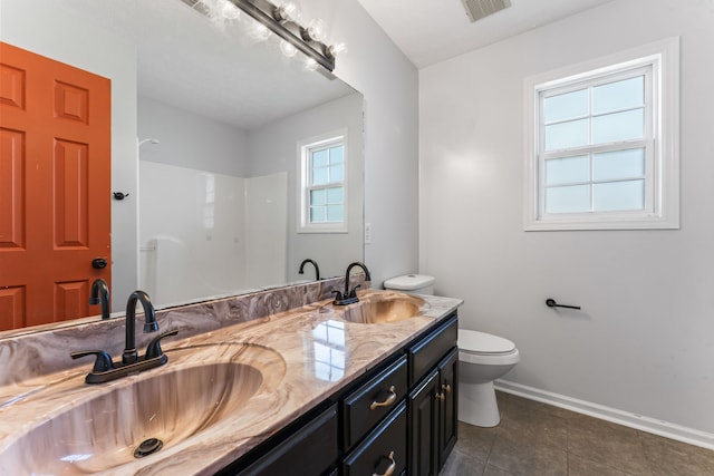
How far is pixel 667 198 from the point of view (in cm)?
170

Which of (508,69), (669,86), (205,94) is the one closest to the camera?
(205,94)

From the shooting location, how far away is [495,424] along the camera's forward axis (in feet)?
5.93

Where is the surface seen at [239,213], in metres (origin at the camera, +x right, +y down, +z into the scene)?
(-0.48, -0.10, 1.20)

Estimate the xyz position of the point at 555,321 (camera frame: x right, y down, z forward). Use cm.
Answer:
(138, 58, 204)

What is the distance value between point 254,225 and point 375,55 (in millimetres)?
1517

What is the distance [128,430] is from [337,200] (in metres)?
1.31

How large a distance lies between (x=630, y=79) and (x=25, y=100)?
2.88 metres

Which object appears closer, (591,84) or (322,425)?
(322,425)

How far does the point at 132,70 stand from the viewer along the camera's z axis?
885mm

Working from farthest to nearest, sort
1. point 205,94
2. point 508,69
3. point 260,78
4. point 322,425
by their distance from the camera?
point 508,69 → point 260,78 → point 205,94 → point 322,425

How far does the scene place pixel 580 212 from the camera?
200 cm

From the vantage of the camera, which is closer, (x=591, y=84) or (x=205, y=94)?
(x=205, y=94)

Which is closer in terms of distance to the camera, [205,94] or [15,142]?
[15,142]

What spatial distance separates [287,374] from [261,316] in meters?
0.55

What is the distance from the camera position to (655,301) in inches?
69.1

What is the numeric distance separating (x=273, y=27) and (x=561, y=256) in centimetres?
219

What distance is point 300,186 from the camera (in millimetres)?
1497

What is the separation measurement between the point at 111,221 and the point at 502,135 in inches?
92.9

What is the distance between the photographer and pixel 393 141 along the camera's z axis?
7.18ft

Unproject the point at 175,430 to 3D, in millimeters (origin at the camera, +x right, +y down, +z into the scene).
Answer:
(-443, 471, 718)

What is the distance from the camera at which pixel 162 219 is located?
96cm

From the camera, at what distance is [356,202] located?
1820 mm
